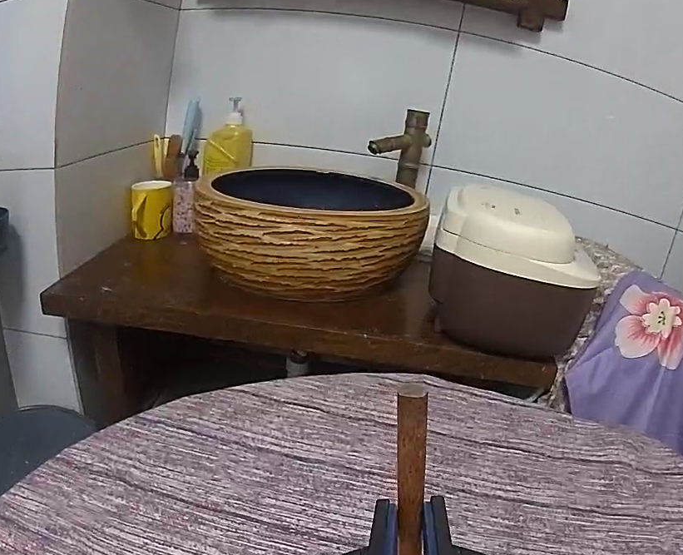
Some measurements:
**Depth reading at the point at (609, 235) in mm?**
1038

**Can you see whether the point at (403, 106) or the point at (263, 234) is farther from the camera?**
point at (403, 106)

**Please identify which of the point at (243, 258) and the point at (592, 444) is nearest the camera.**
point at (592, 444)

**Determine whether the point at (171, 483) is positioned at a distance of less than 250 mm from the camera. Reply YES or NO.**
NO.

